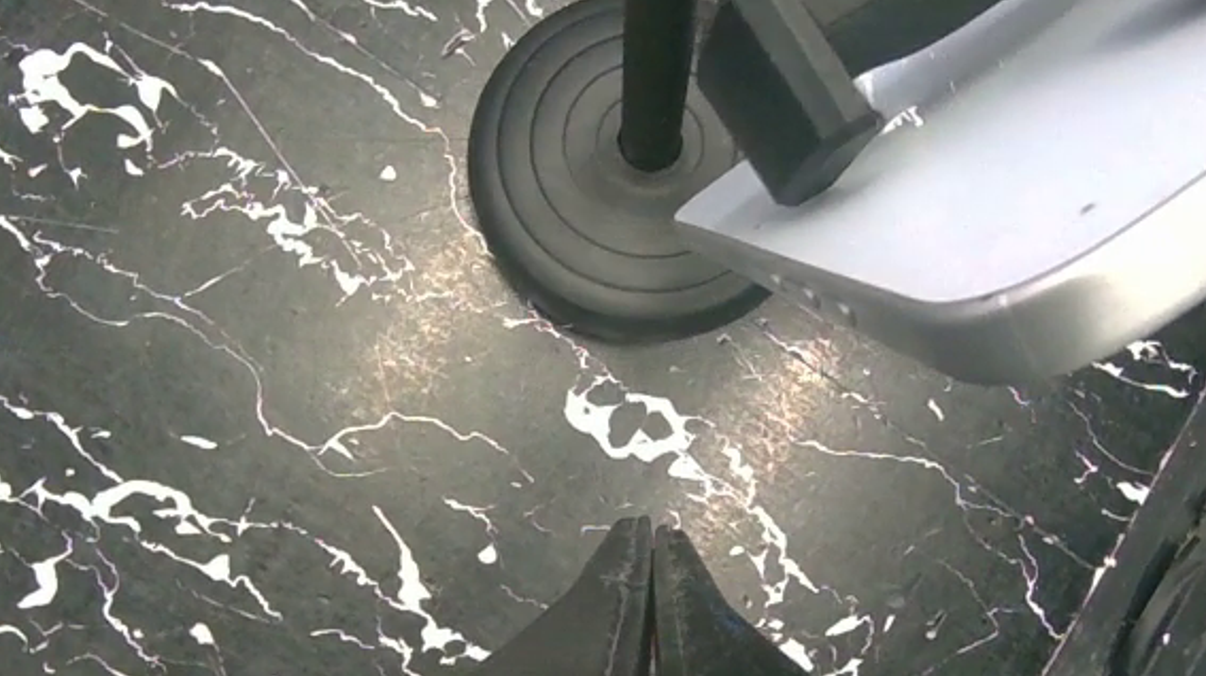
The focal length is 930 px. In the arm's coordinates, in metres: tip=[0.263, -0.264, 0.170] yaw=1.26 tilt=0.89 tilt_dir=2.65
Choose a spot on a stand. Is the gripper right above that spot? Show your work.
Stand: pixel (603, 143)
Spot straight below the gripper: (555, 481)
Error right in the picture ≈ 0.012 m
Error up in the picture ≈ 0.106 m
Picture right, in the arm's axes = (cos(yaw), sin(yaw)) = (cos(1.26), sin(1.26)) = (0.306, 0.952)
Picture up, in the arm's axes = (-sin(yaw), cos(yaw)) = (-0.952, 0.306)
Move = error right × picture right + error up × picture up = 0.012 × (0.306, 0.952) + 0.106 × (-0.952, 0.306) = (-0.097, 0.044) m
New position = tip + move = (0.263, -0.264) + (-0.097, 0.044) = (0.166, -0.220) m
Length of the move = √((-0.097)² + 0.044²) = 0.107 m
Lined up (within 0.02 m)? 0.107 ≥ 0.02, so no
